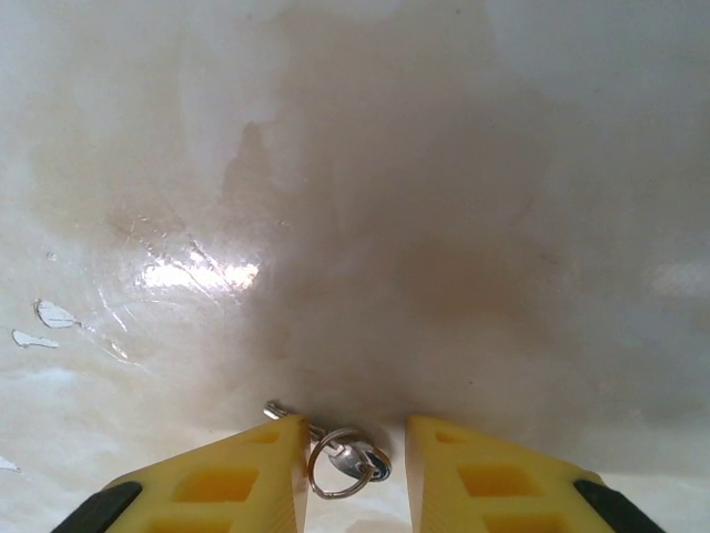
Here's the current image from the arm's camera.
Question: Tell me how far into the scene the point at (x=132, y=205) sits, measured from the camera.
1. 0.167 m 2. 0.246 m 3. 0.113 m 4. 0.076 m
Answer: 4.

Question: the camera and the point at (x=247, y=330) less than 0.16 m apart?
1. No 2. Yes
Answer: 2.

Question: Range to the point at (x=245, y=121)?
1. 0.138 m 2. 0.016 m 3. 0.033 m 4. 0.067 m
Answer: 4.

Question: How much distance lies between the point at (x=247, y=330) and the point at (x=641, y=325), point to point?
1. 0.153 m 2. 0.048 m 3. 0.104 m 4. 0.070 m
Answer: 4.

